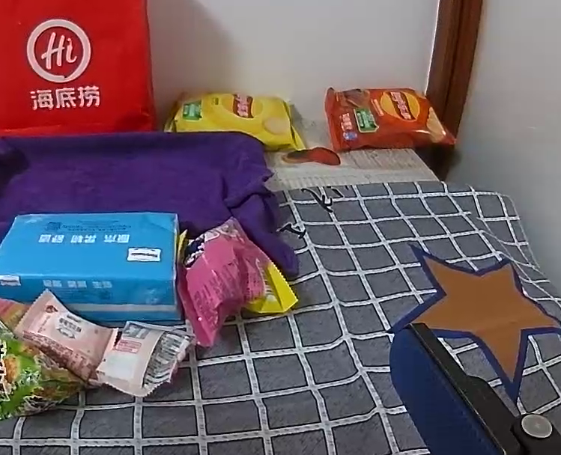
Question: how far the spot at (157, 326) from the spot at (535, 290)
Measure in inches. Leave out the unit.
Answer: 15.0

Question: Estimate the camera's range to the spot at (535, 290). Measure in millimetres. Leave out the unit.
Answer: 439

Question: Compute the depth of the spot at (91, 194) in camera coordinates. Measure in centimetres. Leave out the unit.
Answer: 50.4

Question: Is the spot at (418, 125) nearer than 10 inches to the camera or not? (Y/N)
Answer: N

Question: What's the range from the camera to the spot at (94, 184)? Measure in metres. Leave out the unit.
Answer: 0.520

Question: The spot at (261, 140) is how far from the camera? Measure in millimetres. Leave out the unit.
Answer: 606

